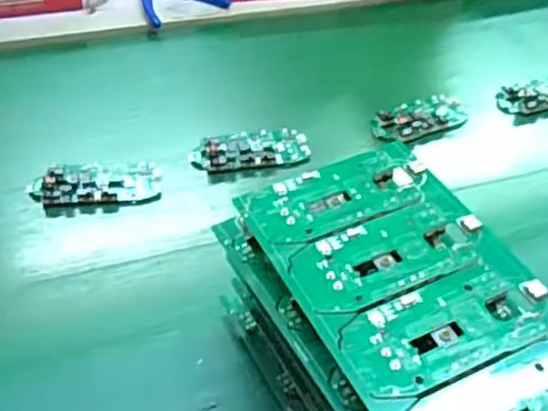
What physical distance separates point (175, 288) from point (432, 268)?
0.183 metres

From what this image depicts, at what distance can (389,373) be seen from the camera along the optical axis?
0.289 m

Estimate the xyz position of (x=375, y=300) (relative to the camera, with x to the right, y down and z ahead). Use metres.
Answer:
(0.048, 0.045, 0.317)

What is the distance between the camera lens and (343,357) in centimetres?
29.5

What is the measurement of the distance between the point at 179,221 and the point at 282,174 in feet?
0.320

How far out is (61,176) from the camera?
0.508 meters

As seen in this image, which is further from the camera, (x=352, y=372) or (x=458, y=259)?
(x=458, y=259)

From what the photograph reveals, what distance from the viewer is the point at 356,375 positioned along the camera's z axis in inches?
11.34

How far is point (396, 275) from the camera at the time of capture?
327 mm

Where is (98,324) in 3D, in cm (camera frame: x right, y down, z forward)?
(-10.9, 7.4, 41.9)

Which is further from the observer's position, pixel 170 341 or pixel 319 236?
pixel 170 341

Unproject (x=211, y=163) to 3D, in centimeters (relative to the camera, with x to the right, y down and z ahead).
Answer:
(-5.0, -3.4, 53.8)

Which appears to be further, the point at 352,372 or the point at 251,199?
the point at 251,199

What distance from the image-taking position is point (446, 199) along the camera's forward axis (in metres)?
0.360

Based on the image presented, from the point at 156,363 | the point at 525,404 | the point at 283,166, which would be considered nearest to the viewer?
the point at 525,404

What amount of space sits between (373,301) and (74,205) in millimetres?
271

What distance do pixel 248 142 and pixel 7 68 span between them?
0.229 metres

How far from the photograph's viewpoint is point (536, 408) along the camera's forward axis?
27.7cm

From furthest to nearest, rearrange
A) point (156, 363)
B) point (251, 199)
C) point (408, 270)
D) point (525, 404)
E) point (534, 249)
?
point (534, 249) → point (156, 363) → point (251, 199) → point (408, 270) → point (525, 404)

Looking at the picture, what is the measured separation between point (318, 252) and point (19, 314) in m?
0.208

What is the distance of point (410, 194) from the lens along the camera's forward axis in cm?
36.5

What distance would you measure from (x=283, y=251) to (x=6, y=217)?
0.817 feet

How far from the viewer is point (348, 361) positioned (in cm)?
29.3
